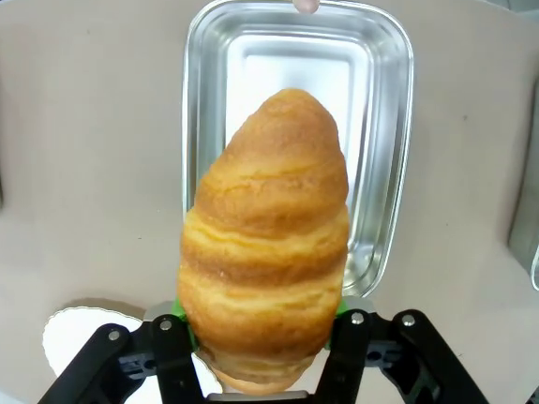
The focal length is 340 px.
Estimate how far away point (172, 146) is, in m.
0.248
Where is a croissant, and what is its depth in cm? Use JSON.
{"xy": [266, 246], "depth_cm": 9.4}
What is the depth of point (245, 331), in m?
0.094
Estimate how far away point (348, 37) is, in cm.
19.8
